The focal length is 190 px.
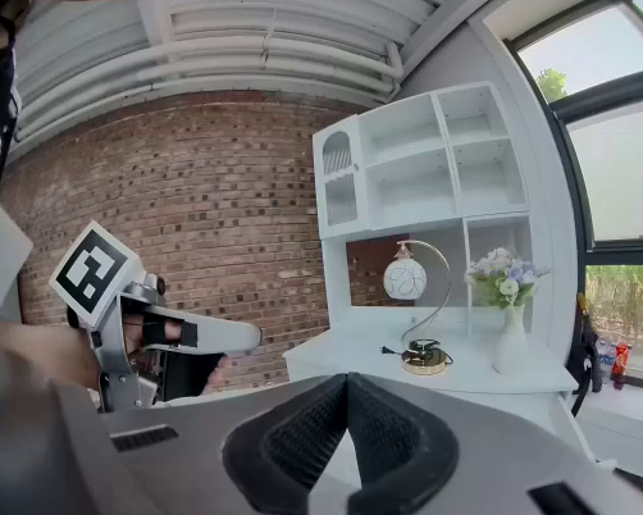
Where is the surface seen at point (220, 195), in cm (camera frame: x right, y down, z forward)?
(-66.1, -41.2, 121.3)

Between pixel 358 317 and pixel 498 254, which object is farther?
pixel 358 317

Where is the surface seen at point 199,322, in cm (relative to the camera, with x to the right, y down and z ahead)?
(-10.2, 5.0, 14.3)

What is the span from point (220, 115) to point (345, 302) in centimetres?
163.5

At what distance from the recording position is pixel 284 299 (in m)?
1.26

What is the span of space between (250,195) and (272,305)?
0.74 meters

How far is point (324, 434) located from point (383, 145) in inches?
53.81

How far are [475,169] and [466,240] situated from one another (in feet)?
1.56

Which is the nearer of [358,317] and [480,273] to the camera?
[480,273]

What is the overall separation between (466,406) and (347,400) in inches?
2.43

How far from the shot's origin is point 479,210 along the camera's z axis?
24.36 inches

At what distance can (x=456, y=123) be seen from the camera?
33.10 inches

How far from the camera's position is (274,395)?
0.252 ft

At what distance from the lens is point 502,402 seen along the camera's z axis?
12.20 inches

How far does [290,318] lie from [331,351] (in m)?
0.56

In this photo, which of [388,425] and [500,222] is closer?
[388,425]

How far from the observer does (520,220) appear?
57.7 cm

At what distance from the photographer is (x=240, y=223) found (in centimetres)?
122.9

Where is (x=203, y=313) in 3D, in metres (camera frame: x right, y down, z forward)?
(-0.757, 0.334, 1.121)

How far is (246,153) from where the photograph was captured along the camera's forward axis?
1277 millimetres

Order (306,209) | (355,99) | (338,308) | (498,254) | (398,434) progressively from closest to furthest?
(398,434) < (498,254) < (338,308) < (306,209) < (355,99)

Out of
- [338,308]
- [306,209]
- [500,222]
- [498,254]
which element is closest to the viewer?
[498,254]

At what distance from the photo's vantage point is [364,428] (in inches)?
2.87
